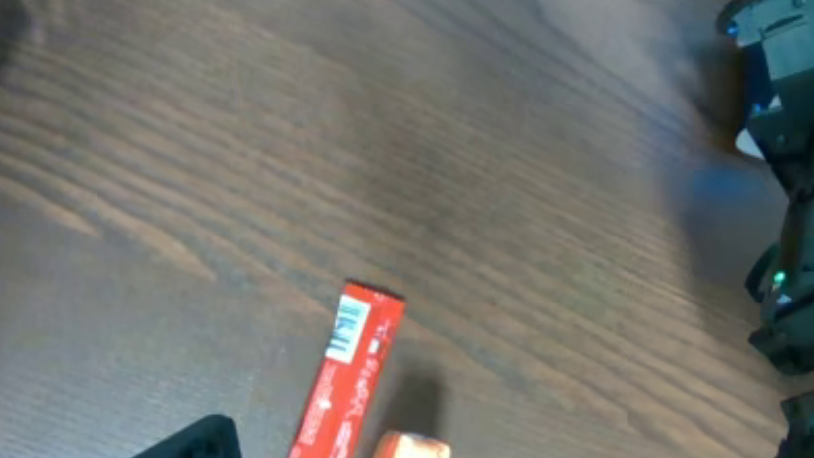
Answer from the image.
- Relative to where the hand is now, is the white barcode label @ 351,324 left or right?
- left
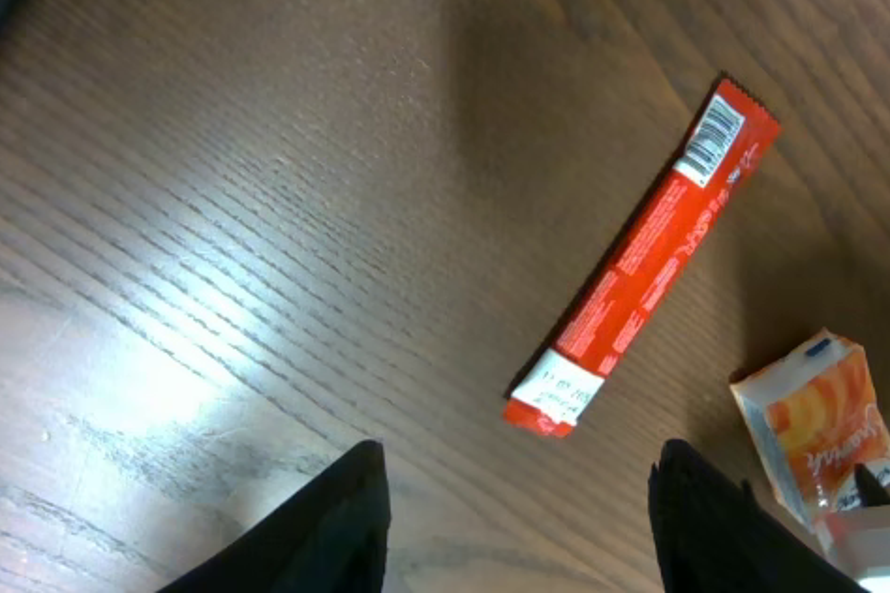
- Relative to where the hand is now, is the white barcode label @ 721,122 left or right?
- right
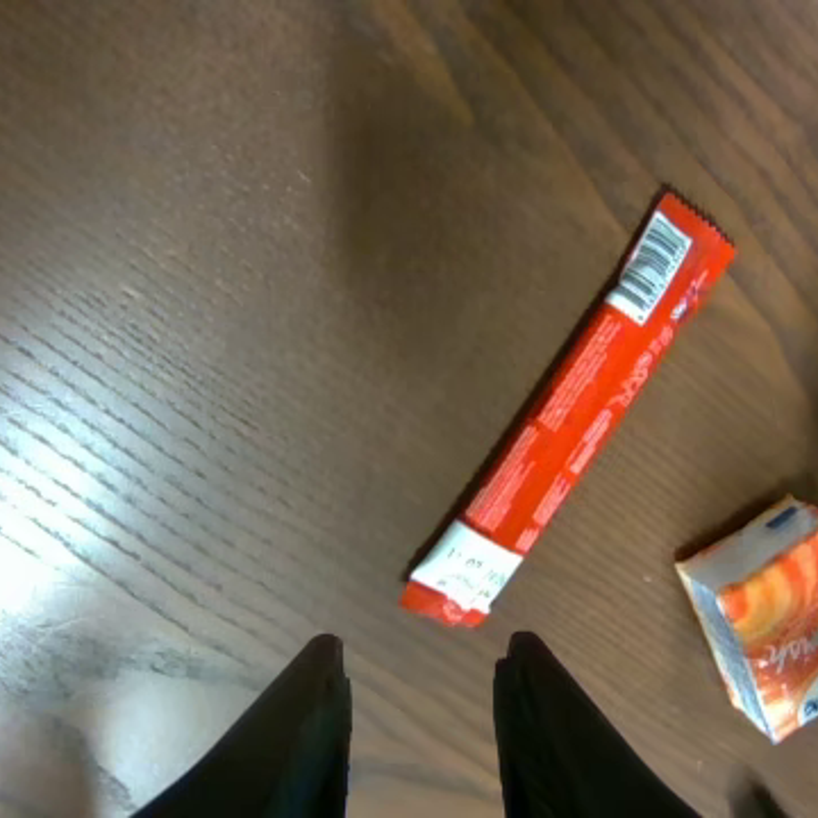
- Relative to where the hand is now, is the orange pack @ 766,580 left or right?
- right
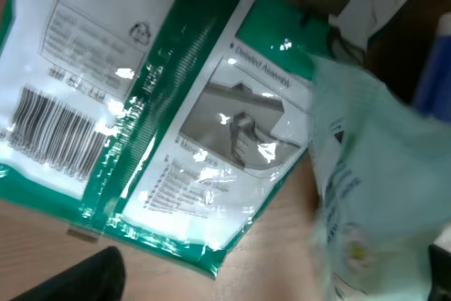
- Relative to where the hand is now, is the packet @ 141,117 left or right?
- left
